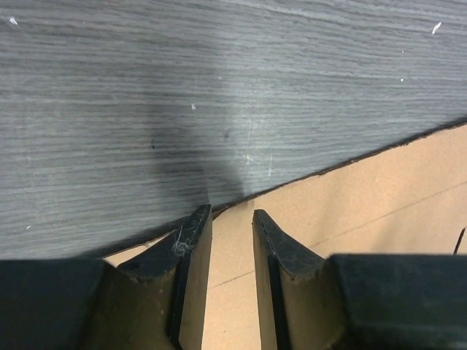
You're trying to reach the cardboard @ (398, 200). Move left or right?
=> Right
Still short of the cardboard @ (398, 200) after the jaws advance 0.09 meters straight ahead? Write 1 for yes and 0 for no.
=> 0
